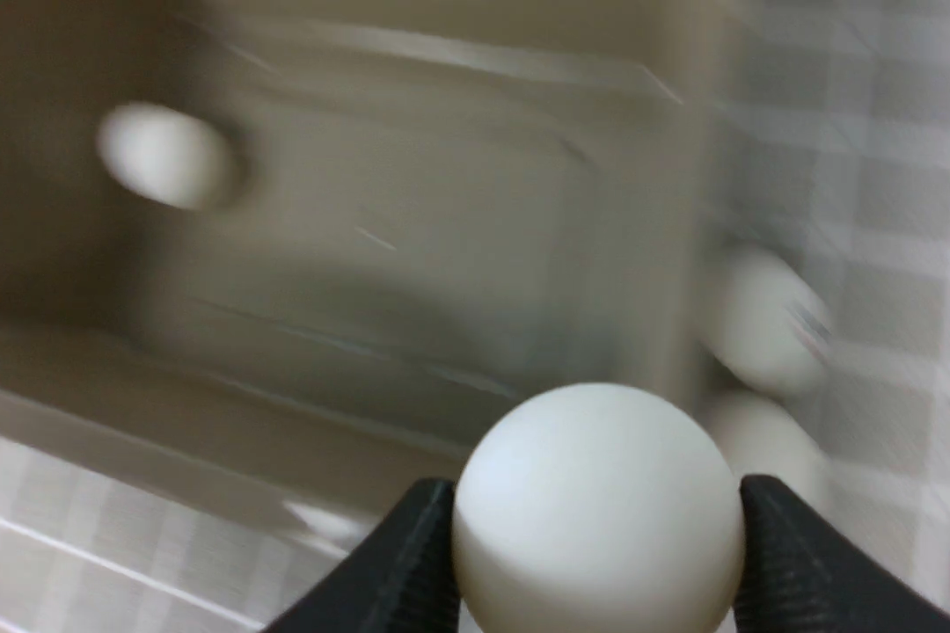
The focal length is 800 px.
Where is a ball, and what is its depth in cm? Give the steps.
Position in the image: (600, 511)
Opposite edges: (455, 508), (741, 508)
Apparent span = 741 - 455 = 286 px
Actual span ~ 3.7 cm
Depth = focal length * actual span / apparent span = 800 * 3.7 / 286 = 10.3 cm
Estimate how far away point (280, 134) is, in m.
0.38
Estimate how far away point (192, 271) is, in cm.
37.2
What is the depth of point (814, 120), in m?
0.32
